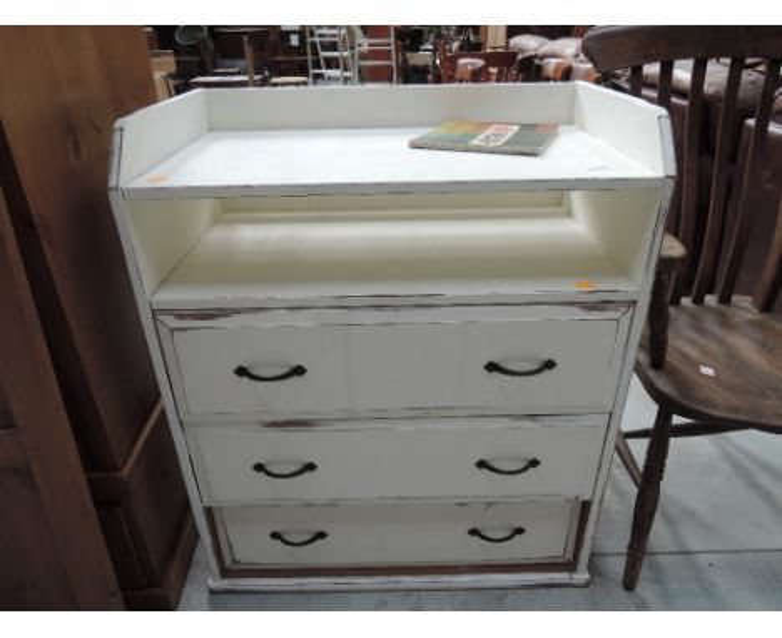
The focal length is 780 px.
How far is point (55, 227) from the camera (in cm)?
116.9
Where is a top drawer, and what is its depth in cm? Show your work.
Location: (396, 359)
Endpoints: (169, 366), (620, 356)
Size in the image = √((620 − 169)² + (366 − 356)²) = 451 px
Real size ≈ 71.5 cm
Depth = focal length × real size / size in the image = 780 × 71.5 / 451 = 123.7 cm
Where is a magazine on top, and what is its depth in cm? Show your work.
Location: (488, 137)
Endpoints: (408, 142), (555, 134)
Size in the image = √((555 − 408)² + (142 − 134)²) = 147 px
Real size ≈ 24.9 cm
Depth = focal length × real size / size in the image = 780 × 24.9 / 147 = 132.1 cm
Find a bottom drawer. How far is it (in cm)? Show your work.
Location: (398, 535)
Endpoints: (221, 535), (575, 528)
Size in the image = √((575 − 221)² + (535 − 528)²) = 354 px
Real size ≈ 66.5 cm
Depth = focal length × real size / size in the image = 780 × 66.5 / 354 = 146.5 cm
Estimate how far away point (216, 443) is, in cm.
132.0
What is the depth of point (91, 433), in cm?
130.8
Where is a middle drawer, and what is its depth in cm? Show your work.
Location: (398, 458)
Endpoints: (194, 465), (599, 455)
Size in the image = √((599 − 194)² + (465 − 455)²) = 405 px
Real size ≈ 69.3 cm
Depth = focal length × real size / size in the image = 780 × 69.3 / 405 = 133.5 cm
